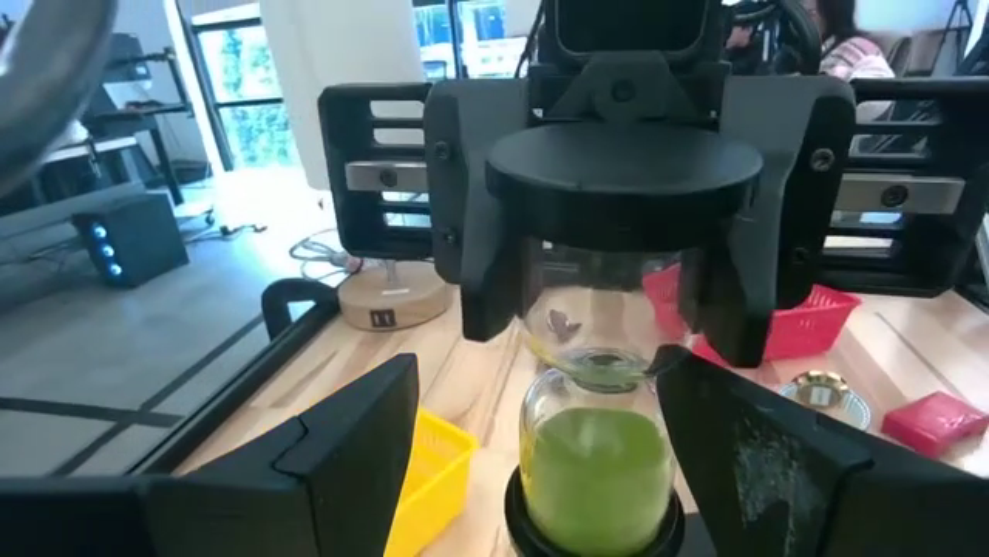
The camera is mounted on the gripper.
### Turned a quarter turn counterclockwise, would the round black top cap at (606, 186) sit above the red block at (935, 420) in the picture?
no

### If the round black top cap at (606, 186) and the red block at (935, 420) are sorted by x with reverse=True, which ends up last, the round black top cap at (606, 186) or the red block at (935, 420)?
the round black top cap

